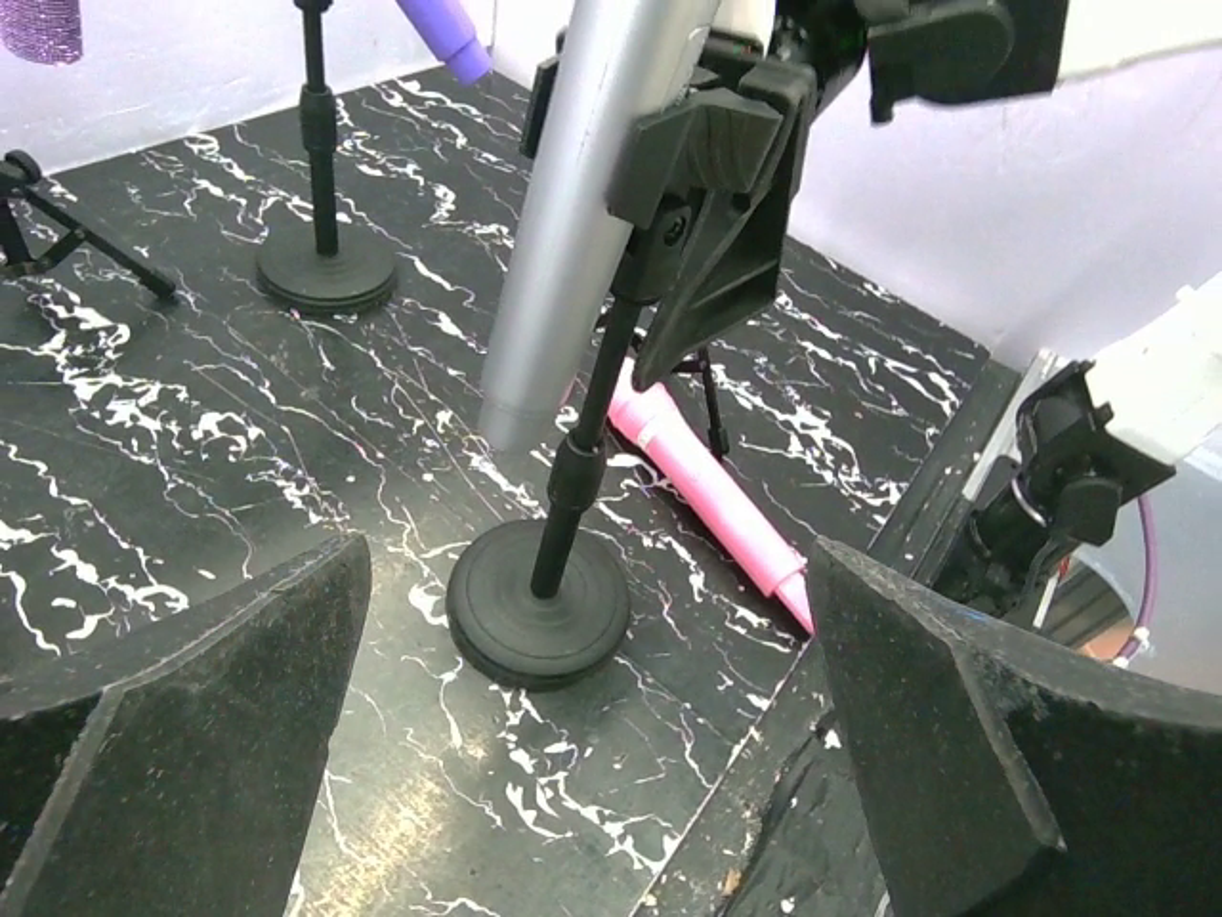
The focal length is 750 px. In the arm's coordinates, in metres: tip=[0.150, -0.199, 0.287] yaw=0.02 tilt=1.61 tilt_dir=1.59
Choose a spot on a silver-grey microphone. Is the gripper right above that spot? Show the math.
Silver-grey microphone: at (631, 56)
Spot straight below the gripper: (467, 885)
Gap right in the picture ≈ -0.002 m
Gap up in the picture ≈ 0.105 m
Picture right, in the arm's axes = (cos(yaw), sin(yaw)) = (cos(0.02), sin(0.02)) = (1.000, 0.020)
Picture up, in the arm's axes = (-sin(yaw), cos(yaw)) = (-0.020, 1.000)
Move = gap right × picture right + gap up × picture up = -0.002 × (1.000, 0.020) + 0.105 × (-0.020, 1.000) = (-0.004, 0.105) m
Target = tip + move = (0.150, -0.199) + (-0.004, 0.105) = (0.146, -0.094) m
Length of the move = √((-0.004)² + 0.105²) = 0.105 m
Lined up (within 0.02 m)? 0.105 ≥ 0.02, so no
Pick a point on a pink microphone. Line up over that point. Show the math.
Pink microphone: at (646, 419)
Spot straight below the gripper: (467, 885)
Gap right in the picture ≈ 0.089 m
Gap up in the picture ≈ 0.287 m
Picture right, in the arm's axes = (cos(yaw), sin(yaw)) = (cos(0.02), sin(0.02)) = (1.000, 0.020)
Picture up, in the arm's axes = (-sin(yaw), cos(yaw)) = (-0.020, 1.000)
Move = gap right × picture right + gap up × picture up = 0.089 × (1.000, 0.020) + 0.287 × (-0.020, 1.000) = (0.083, 0.289) m
Target = tip + move = (0.150, -0.199) + (0.083, 0.289) = (0.233, 0.090) m
Length of the move = √(0.083² + 0.289²) = 0.301 m
Lined up already (within 0.02 m)? 0.301 ≥ 0.02, so no
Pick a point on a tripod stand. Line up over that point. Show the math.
Tripod stand: at (537, 600)
Spot straight below the gripper: (467, 885)
Gap right in the picture ≈ 0.023 m
Gap up in the picture ≈ 0.145 m
Picture right, in the arm's axes = (cos(yaw), sin(yaw)) = (cos(0.02), sin(0.02)) = (1.000, 0.020)
Picture up, in the arm's axes = (-sin(yaw), cos(yaw)) = (-0.020, 1.000)
Move = gap right × picture right + gap up × picture up = 0.023 × (1.000, 0.020) + 0.145 × (-0.020, 1.000) = (0.020, 0.145) m
Target = tip + move = (0.150, -0.199) + (0.020, 0.145) = (0.170, -0.054) m
Length of the move = √(0.020² + 0.145²) = 0.146 m
Lined up already (within 0.02 m)? 0.146 ≥ 0.02, so no
